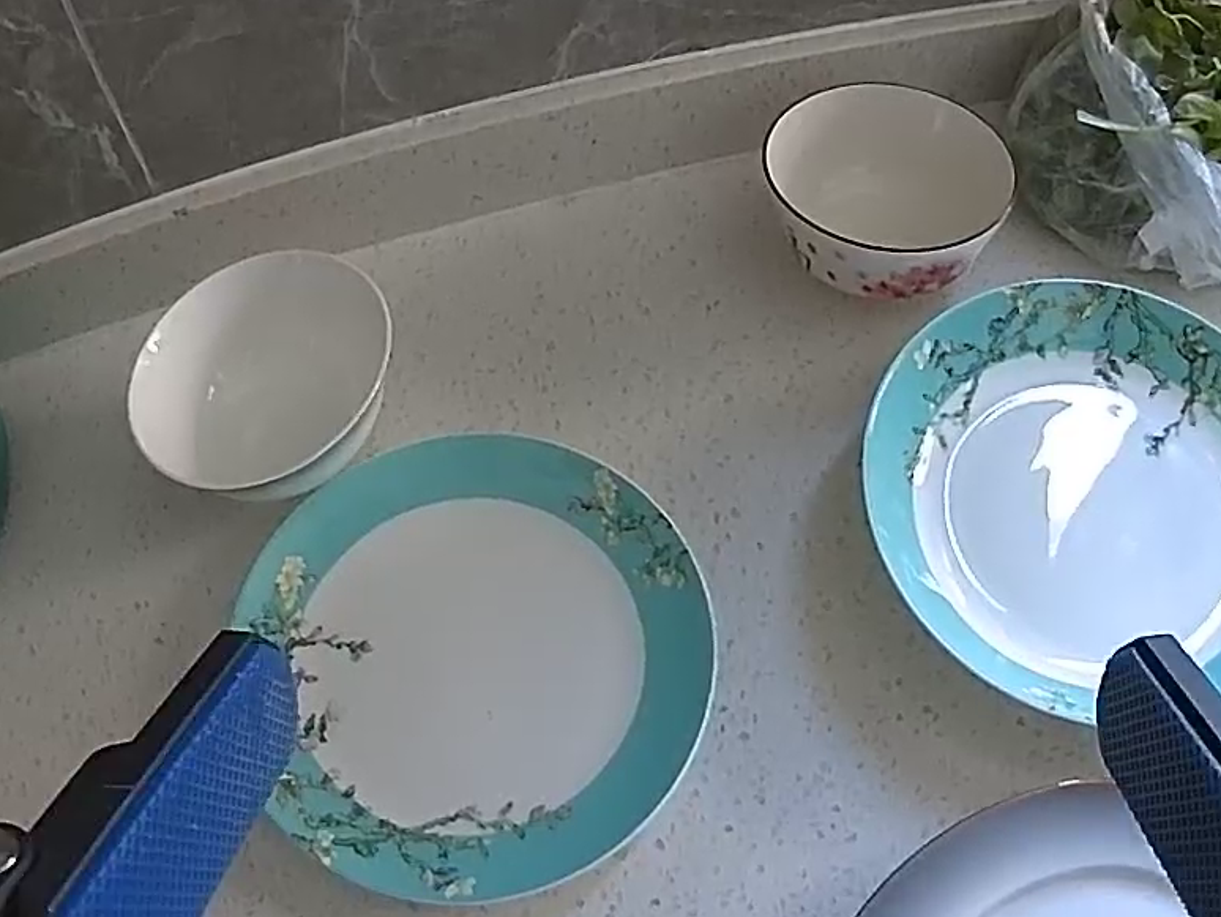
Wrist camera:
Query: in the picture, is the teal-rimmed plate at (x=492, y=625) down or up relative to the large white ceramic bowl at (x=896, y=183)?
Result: Down.
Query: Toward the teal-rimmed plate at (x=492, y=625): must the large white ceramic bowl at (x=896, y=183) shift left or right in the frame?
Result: Left.
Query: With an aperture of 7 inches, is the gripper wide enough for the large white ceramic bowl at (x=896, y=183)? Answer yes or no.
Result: Yes.
